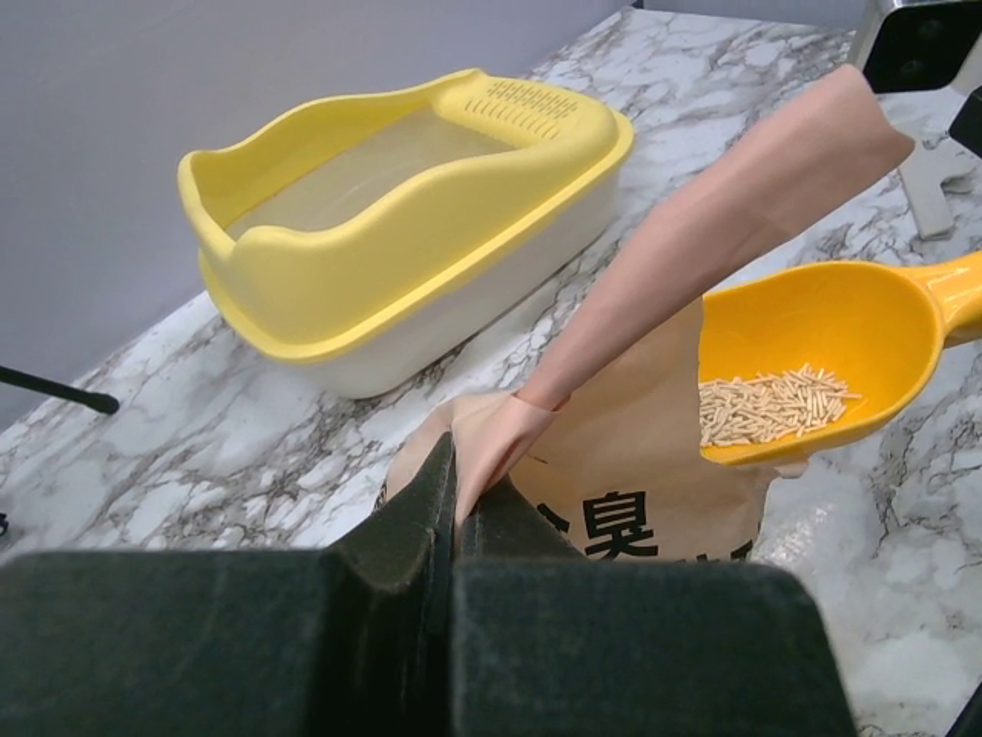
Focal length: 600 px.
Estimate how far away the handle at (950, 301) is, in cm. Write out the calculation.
Real size: about 2.5 cm
Edge pixels: (942, 264), (960, 342)
Apparent size = sqrt((960 - 942)^2 + (342 - 264)^2) = 80 px
Distance from the camera = focal length * real size / apparent size = 600 * 2.5 / 80 = 18.8 cm
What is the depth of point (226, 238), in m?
0.417
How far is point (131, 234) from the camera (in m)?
0.612
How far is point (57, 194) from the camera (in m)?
0.559
